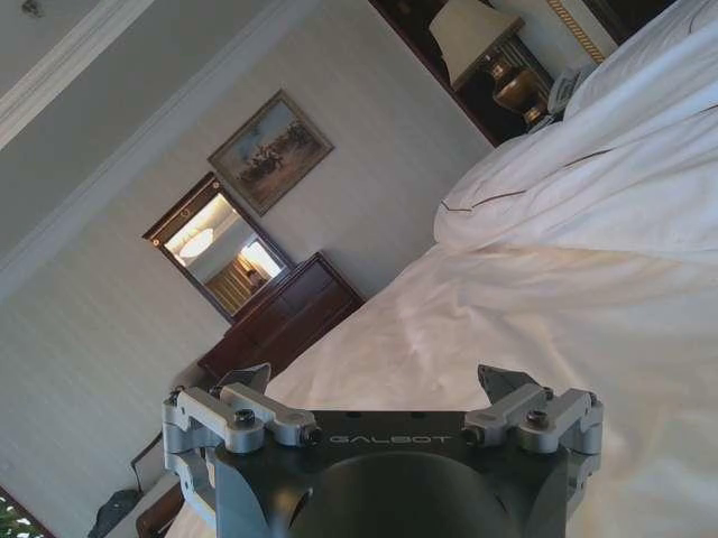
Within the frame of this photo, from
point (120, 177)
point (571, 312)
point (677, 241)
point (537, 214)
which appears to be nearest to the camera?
point (677, 241)

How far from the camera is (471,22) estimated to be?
6.566ft

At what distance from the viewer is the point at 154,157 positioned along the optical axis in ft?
11.14

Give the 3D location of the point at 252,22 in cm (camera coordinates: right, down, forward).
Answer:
(-75.6, -188.0, 328.4)

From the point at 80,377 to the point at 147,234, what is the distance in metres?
1.31

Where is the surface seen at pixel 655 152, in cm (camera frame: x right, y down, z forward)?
(31.4, -12.5, 45.4)

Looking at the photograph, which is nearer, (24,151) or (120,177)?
(24,151)

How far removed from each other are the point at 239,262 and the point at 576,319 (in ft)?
10.46

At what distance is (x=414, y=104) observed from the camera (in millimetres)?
3403

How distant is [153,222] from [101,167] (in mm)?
536

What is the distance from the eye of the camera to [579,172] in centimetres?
57.1

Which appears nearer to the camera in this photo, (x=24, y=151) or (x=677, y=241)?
(x=677, y=241)

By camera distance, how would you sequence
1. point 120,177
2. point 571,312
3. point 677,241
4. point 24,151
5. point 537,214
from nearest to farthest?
point 677,241 < point 571,312 < point 537,214 < point 24,151 < point 120,177

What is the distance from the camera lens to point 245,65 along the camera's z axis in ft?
11.01

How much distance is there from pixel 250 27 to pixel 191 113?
789 mm

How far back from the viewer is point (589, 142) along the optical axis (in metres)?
0.64

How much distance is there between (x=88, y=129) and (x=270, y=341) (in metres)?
1.84

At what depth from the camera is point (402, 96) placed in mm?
3397

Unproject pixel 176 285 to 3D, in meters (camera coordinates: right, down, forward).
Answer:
(-1.400, 0.101, 3.477)

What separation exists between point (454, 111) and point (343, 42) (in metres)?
1.01

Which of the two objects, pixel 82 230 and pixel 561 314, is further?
pixel 82 230

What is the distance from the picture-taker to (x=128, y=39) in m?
2.47

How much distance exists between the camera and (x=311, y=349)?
150.5 cm
